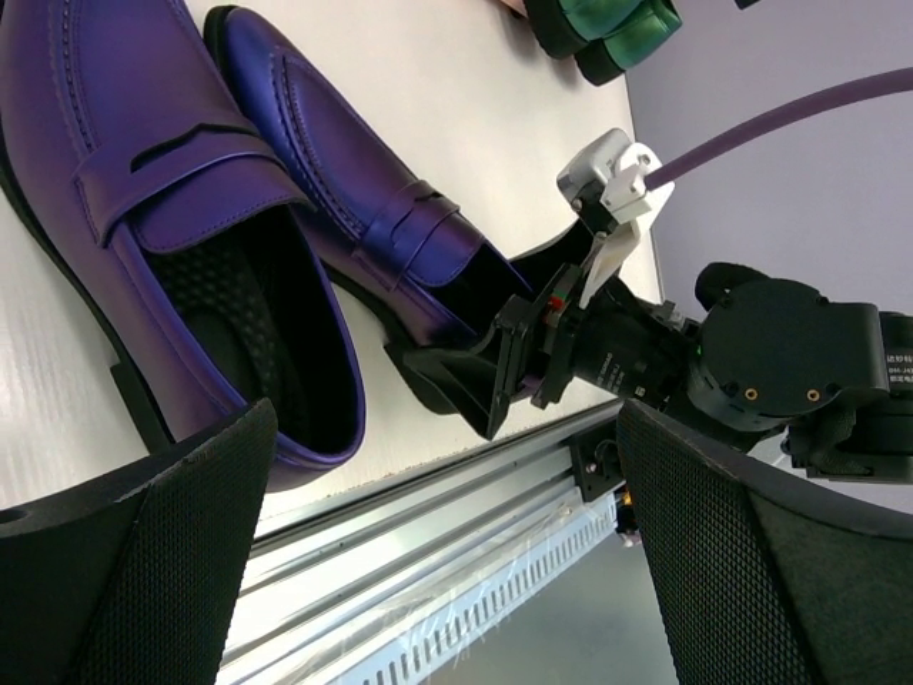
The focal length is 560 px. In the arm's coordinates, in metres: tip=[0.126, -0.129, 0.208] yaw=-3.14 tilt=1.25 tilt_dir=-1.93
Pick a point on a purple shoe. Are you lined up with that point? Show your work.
Purple shoe: pixel (153, 193)
Going straight down, the gripper lands at: (159, 437)
Error right in the image ≈ -0.040 m
Error up in the image ≈ 0.093 m
Image right, in the arm's axes = (cos(yaw), sin(yaw)) = (cos(-3.14), sin(-3.14)) = (-1.000, -0.002)
Image up, in the arm's axes = (-sin(yaw), cos(yaw)) = (0.002, -1.000)
Move = error right × image right + error up × image up = -0.040 × (-1.000, -0.002) + 0.093 × (0.002, -1.000) = (0.040, -0.093) m
Goal = tip + move = (0.126, -0.129) + (0.040, -0.093) = (0.166, -0.222) m
Distance to move = √(0.040² + (-0.093)²) = 0.101 m
Lined up (within 0.02 m)? 0.101 ≥ 0.02, so no
